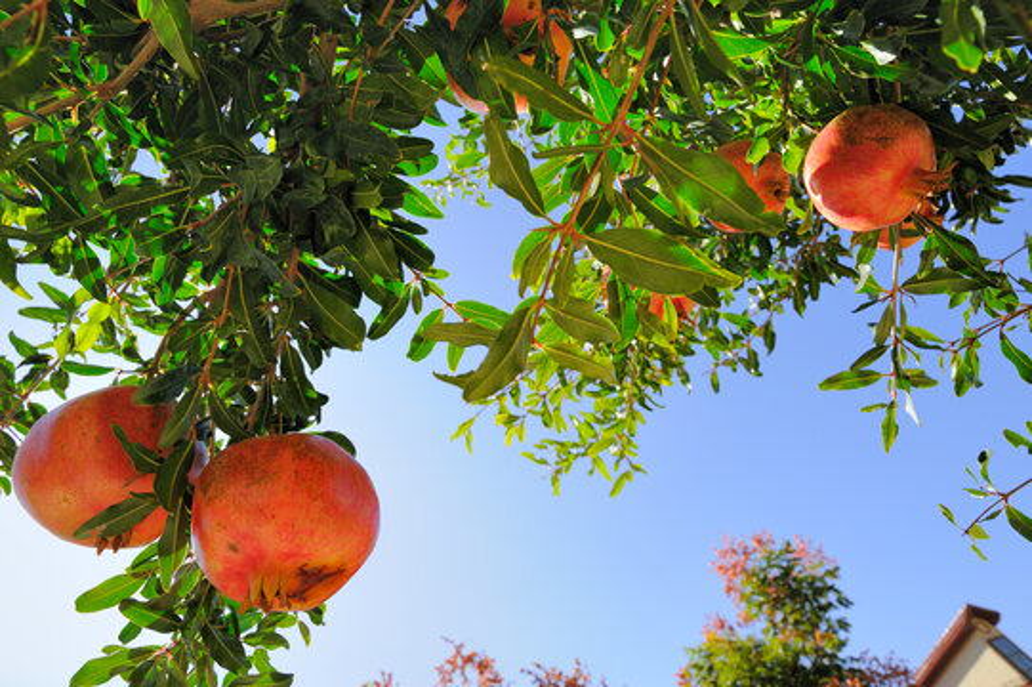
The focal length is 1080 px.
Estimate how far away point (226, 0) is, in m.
0.515
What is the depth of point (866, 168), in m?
0.558
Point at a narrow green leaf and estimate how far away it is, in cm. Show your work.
Pixel: (657, 262)
Opposite edges: (584, 239), (737, 285)
Size in pixels = sqrt((737 - 584)**2 + (285 - 239)**2) = 160 px
Actual size ~ 6.0 cm
Distance = focal length * actual size / size in pixels = 1080 * 6.0 / 160 = 40.5 cm
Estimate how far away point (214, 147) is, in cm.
51.1
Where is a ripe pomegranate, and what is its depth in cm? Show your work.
Pixel: (283, 521)
Opposite edges: (193, 548), (374, 493)
Size in pixels = sqrt((374 - 193)**2 + (548 - 493)**2) = 189 px
Actual size ~ 9.2 cm
Distance = focal length * actual size / size in pixels = 1080 * 9.2 / 189 = 52.6 cm
